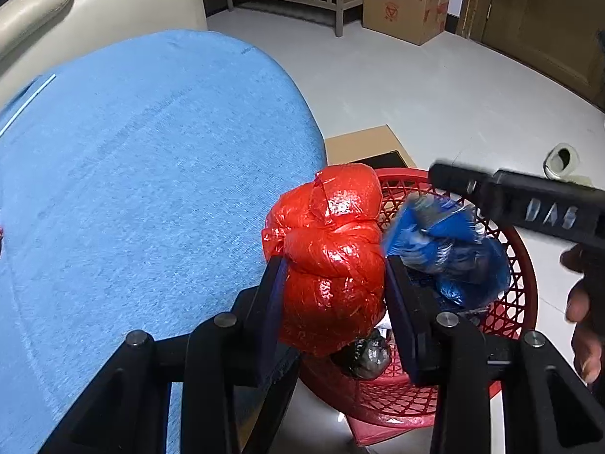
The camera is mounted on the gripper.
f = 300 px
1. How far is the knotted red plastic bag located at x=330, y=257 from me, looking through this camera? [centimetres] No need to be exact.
10 centimetres
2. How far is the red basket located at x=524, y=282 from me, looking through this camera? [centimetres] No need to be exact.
23 centimetres
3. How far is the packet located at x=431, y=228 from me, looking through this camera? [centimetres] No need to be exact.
21 centimetres
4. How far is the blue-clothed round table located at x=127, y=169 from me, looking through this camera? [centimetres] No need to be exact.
25 centimetres
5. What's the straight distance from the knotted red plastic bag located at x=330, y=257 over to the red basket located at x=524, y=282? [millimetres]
230 millimetres
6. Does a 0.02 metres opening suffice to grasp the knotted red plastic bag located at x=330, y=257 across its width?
no
